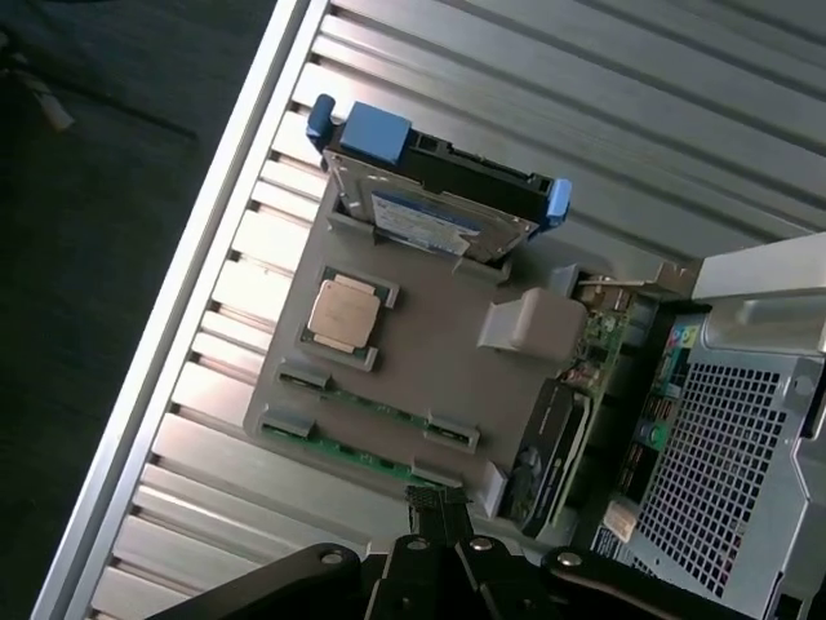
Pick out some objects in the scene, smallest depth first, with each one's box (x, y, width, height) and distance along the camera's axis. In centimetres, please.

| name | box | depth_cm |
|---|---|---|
| hard drive | [307, 96, 265, 168] | 22.9 |
| green RAM stick | [281, 375, 195, 73] | 34.8 |
| green RAM stick | [262, 422, 177, 65] | 35.0 |
| CPU processor | [298, 265, 101, 107] | 35.3 |

